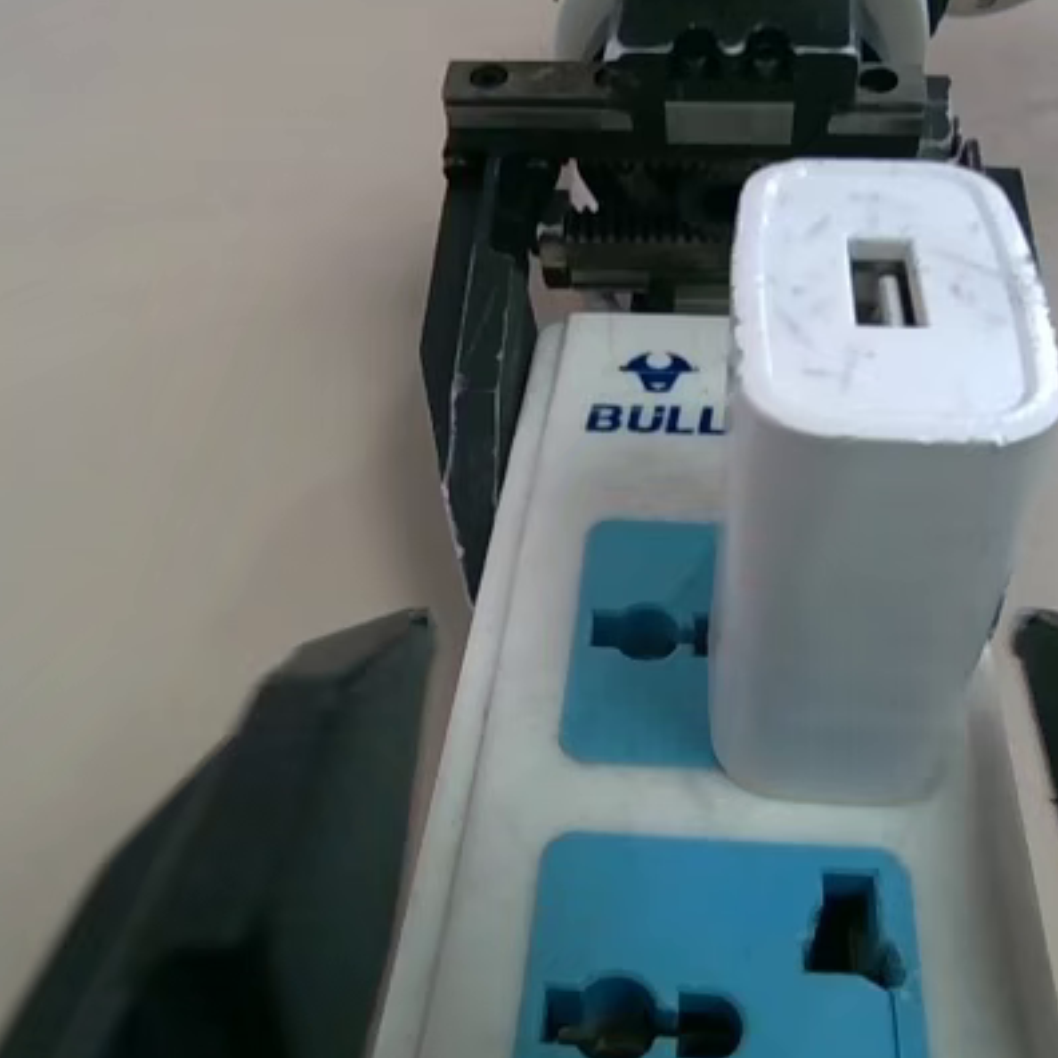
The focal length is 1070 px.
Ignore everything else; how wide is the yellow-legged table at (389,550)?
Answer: The camera can't see the yellow-legged table from here.
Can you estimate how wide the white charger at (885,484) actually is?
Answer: I'd put it at 2.1 centimeters.
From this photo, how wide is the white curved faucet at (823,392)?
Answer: There isn't a white curved faucet in this view.
